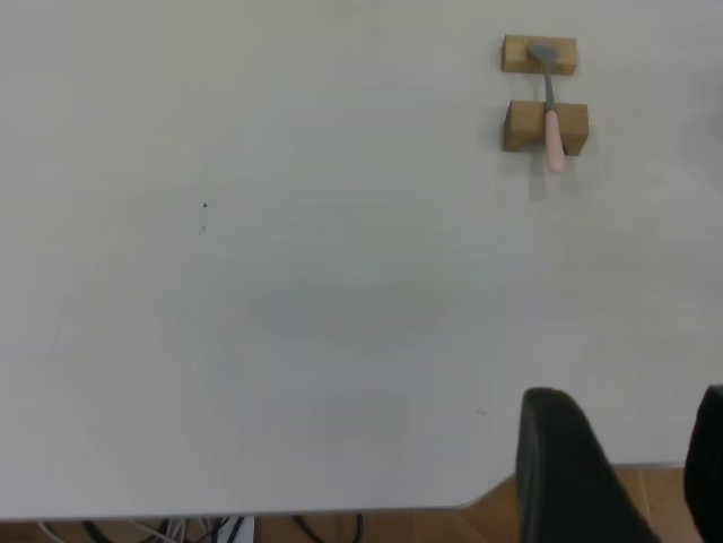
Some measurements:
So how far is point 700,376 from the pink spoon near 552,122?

Approximately 213 mm.

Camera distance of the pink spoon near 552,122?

Approximately 533 mm.

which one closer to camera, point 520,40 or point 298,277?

Point 298,277 is closer.

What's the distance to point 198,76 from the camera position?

Maybe 603 mm.

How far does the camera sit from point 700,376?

Estimated at 486 mm.

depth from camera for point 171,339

499 mm or so.

